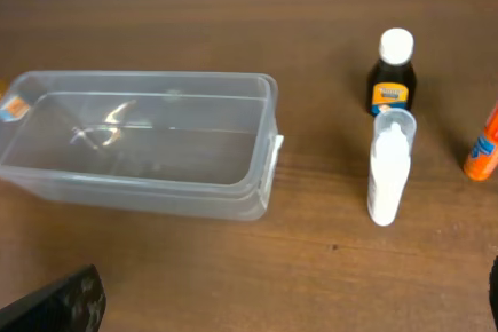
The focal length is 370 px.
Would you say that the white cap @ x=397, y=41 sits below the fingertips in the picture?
No.

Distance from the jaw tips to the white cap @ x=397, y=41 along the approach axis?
29.8 centimetres.

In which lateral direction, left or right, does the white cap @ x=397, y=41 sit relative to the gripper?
Right.

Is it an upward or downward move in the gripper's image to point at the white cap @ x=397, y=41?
Up.

